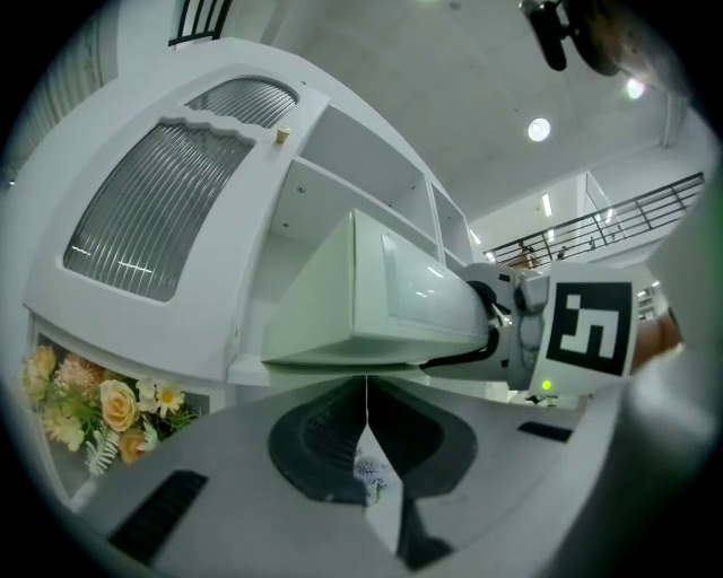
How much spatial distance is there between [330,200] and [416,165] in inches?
15.94

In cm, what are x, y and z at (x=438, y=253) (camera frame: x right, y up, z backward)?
(20.0, 9.4, -41.9)

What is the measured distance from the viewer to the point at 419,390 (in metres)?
0.08

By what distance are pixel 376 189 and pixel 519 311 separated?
2.092ft

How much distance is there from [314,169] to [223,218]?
17.3cm

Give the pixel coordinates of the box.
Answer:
(372, 304)

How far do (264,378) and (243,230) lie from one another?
0.15 m

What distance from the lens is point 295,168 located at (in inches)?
9.34

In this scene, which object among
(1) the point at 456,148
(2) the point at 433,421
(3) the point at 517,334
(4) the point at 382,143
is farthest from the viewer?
(1) the point at 456,148

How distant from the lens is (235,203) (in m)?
0.15

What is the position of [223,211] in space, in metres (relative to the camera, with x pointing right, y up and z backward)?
(-0.148, 0.083, -0.142)

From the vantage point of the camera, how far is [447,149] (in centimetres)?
276.8

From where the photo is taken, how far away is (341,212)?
340 mm

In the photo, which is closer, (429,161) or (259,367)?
(259,367)

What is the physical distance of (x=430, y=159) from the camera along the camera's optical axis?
10.050 ft

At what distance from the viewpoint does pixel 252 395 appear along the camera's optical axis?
30.2cm

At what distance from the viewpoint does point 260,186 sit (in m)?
0.17

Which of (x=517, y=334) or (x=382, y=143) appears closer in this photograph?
(x=517, y=334)
